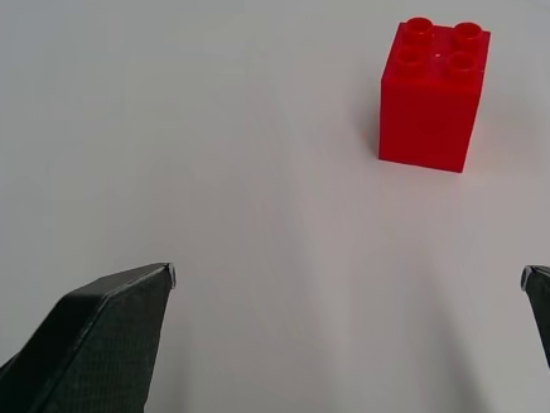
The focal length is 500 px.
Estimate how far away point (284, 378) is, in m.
0.14
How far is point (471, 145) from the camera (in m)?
0.18
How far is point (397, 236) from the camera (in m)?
0.16
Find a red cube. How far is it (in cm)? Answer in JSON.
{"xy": [433, 92], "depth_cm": 15.4}
